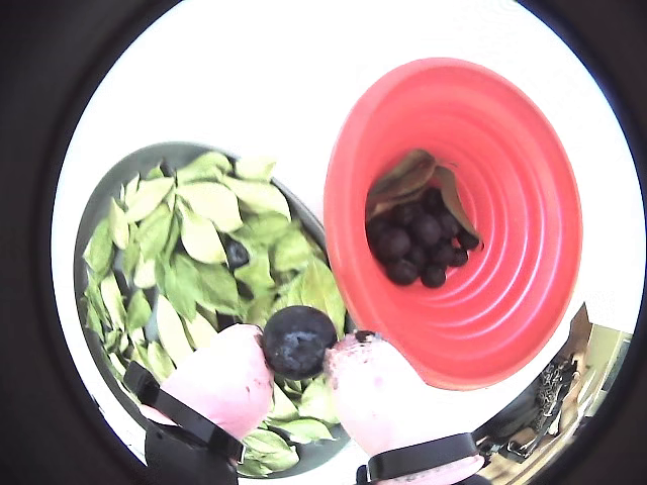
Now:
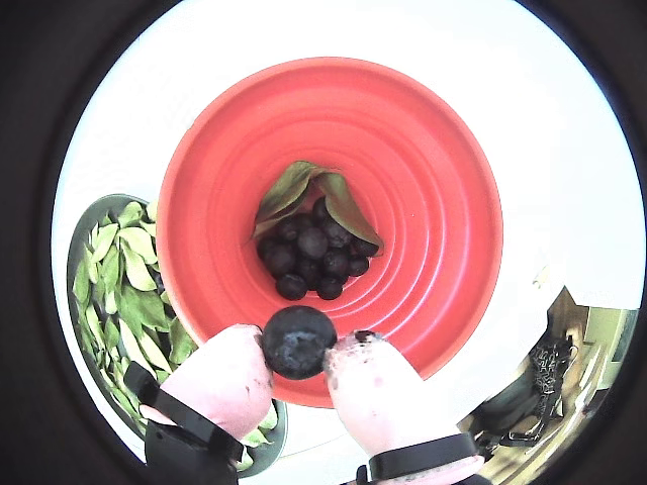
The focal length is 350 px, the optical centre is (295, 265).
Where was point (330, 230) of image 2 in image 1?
[443, 220]
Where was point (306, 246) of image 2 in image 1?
[424, 232]
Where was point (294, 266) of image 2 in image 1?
[409, 251]
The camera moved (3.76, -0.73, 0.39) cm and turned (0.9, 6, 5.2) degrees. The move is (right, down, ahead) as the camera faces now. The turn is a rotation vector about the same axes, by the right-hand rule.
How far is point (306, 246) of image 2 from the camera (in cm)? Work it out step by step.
Same point in image 1: (424, 232)
Lens distortion: small
Without the rotation = (424, 232) rotated by (-0.9, -6, -5.2) degrees = (381, 229)
Shift in x = 381 - 306 = 75 px
Pixels from centre = 381 - 295 = 86 px
Depth = (focal length * move right - pixels from centre * move ahead) / shift = (350 * 3.76 - 86 * 0.39) / 75 = (1316 - 33.54) / 75 = 1282.46 / 75 = 17.1 cm
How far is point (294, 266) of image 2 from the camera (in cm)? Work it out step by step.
Same point in image 1: (409, 251)
Lens distortion: small
Without the rotation = (409, 251) rotated by (-0.9, -6, -5.2) degrees = (368, 248)
Shift in x = 368 - 294 = 74 px
Pixels from centre = 368 - 295 = 73 px
Depth = (focal length * move right - pixels from centre * move ahead) / shift = (350 * 3.76 - 73 * 0.39) / 74 = (1316 - 28.47) / 74 = 1287.53 / 74 = 17.4 cm
